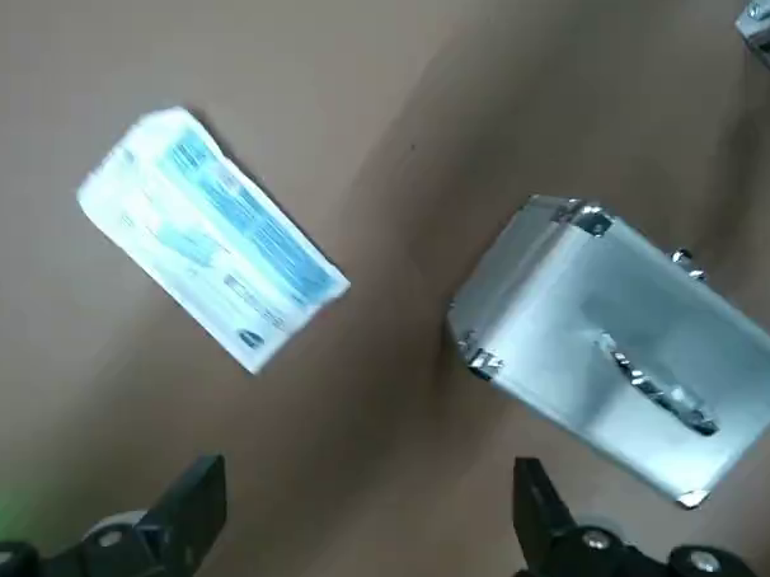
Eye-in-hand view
- Which way is the handle located at [689, 408] from the fingertips, left or right, and how far? I need it in millimetres.
- 237 mm right.
- By how much should the gripper move forward to bring its tips level with the handle located at [689, 408]? I need it in millimetres.
- Approx. 234 mm.
